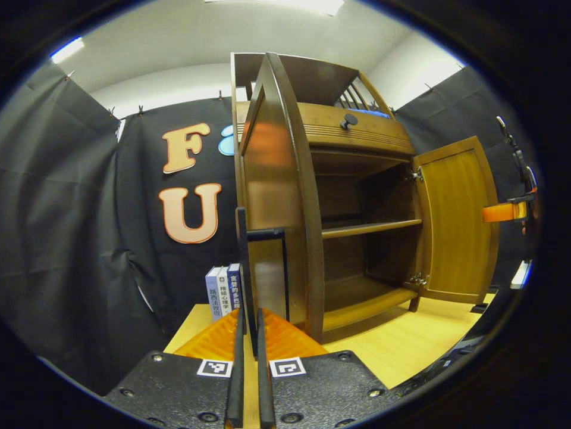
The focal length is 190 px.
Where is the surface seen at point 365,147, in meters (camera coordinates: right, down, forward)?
(0.220, -0.198, 0.448)

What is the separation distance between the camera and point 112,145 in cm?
68.5

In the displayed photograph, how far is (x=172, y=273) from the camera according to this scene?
83.1 cm

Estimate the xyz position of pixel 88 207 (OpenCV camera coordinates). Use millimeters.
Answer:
(-878, -47, 509)

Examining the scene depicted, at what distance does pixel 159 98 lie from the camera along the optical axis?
86.6 centimetres

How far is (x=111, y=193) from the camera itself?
670mm

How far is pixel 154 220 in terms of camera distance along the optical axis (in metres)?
0.805

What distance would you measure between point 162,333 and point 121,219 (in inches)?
30.09

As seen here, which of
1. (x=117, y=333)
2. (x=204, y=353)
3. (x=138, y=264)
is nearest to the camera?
(x=204, y=353)

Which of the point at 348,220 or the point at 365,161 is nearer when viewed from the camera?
the point at 365,161

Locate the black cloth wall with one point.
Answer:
(50, 226)

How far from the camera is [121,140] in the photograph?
736 millimetres

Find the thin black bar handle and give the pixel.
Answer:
[243, 261]

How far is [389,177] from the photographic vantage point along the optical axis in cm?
63.5

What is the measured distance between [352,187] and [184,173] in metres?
0.808

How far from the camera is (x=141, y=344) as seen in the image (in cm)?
53.5

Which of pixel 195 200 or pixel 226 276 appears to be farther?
pixel 195 200

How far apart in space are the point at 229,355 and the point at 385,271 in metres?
0.798

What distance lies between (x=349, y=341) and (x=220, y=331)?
20.31 inches
